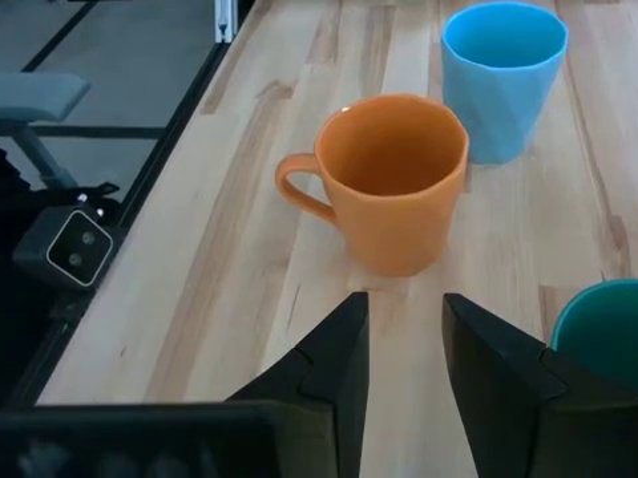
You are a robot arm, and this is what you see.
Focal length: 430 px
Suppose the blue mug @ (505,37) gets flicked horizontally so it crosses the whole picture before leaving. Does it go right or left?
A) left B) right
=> A
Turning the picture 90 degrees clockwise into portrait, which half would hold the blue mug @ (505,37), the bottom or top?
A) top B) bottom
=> B
